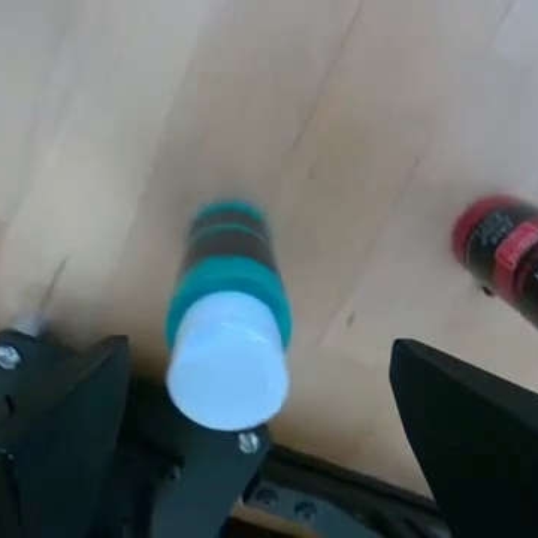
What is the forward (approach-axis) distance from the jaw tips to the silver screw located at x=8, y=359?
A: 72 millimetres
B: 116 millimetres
A
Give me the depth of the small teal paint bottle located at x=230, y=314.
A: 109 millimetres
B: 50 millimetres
A
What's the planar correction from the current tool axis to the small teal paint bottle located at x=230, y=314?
Left: 6 millimetres; up: 9 millimetres
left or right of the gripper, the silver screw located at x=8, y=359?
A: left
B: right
A
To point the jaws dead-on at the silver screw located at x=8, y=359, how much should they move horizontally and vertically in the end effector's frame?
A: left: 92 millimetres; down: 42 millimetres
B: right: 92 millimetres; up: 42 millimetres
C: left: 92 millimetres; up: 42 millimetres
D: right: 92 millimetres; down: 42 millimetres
A
